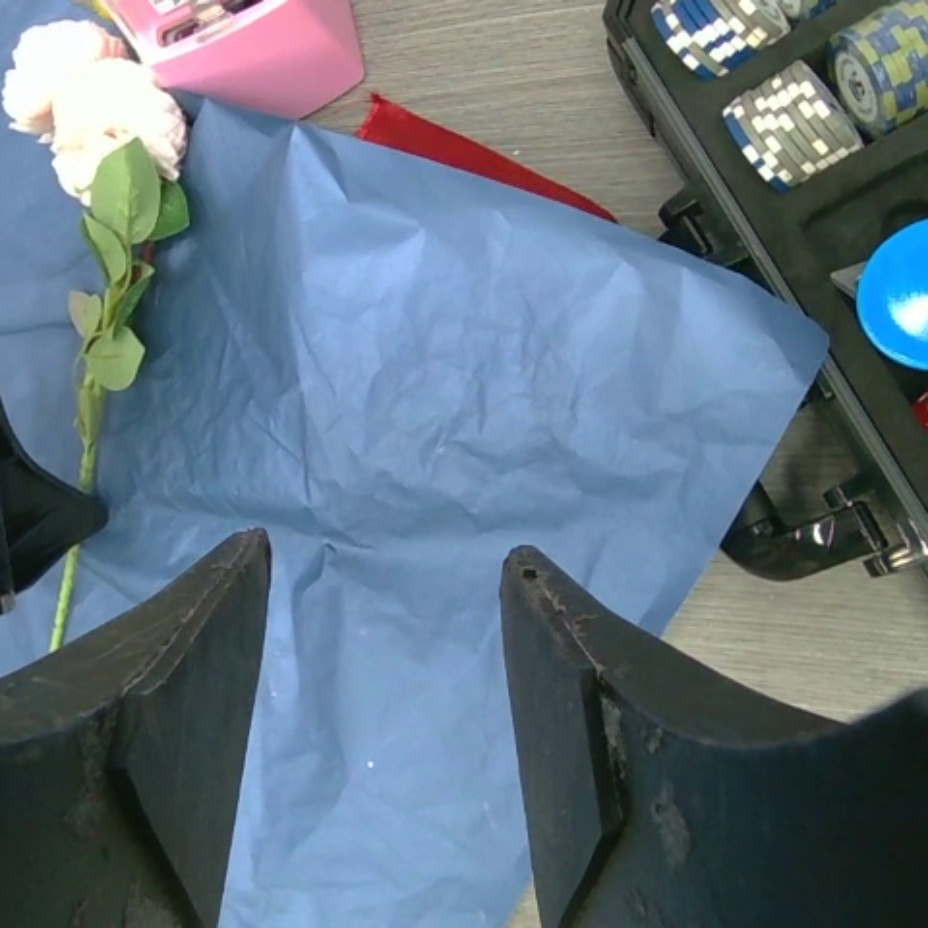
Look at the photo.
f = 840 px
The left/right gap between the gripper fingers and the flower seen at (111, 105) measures 5.4 in to the left.
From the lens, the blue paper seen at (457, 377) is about 13.5 in away.
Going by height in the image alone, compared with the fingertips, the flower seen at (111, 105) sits higher.
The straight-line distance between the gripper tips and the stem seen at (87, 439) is 13.0 in.
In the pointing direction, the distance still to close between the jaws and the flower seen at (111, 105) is 12.1 in.
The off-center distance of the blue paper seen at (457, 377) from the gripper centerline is 1.1 in to the right.
